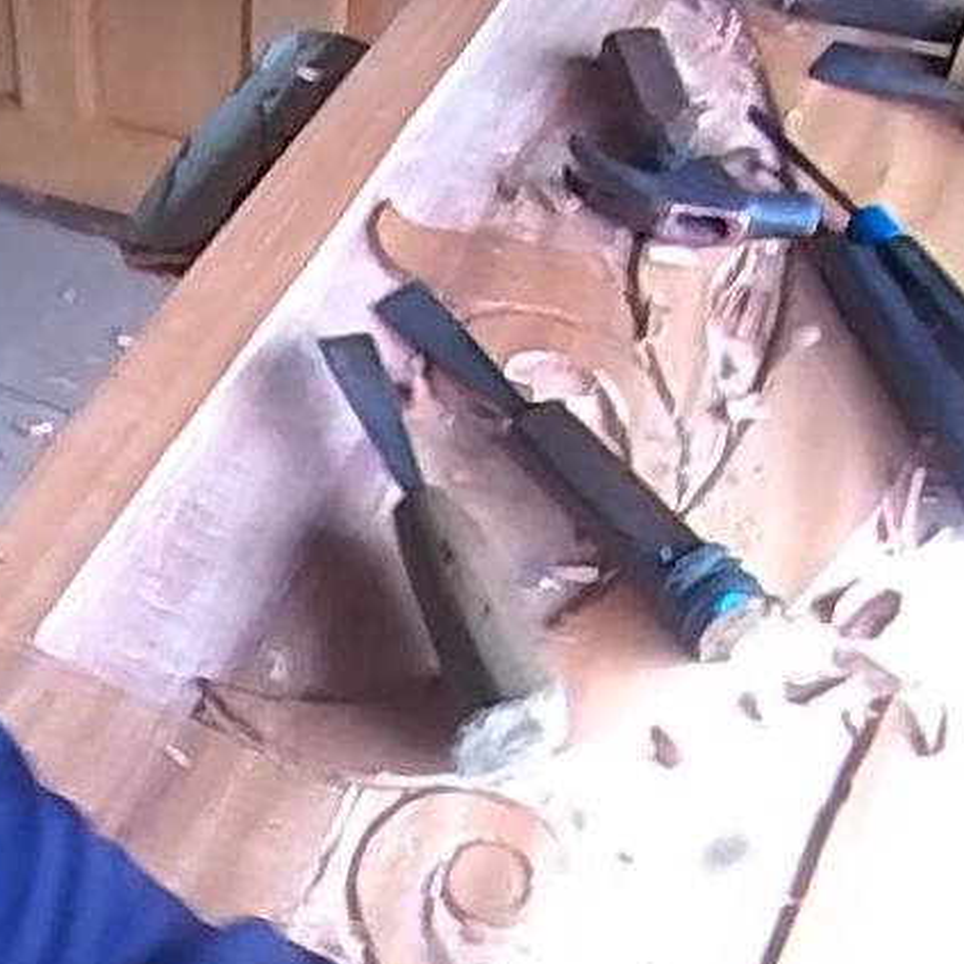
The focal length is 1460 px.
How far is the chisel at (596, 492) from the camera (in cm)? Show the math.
Edge pixels: (406, 281), (737, 637)
Actual span ≈ 19.0 cm
Span in pixels = √((737 - 406)² + (637 - 281)²) = 486 px
Distance from the camera = focal length · actual span / span in pixels = 1460 · 19.0 / 486 = 57.1 cm
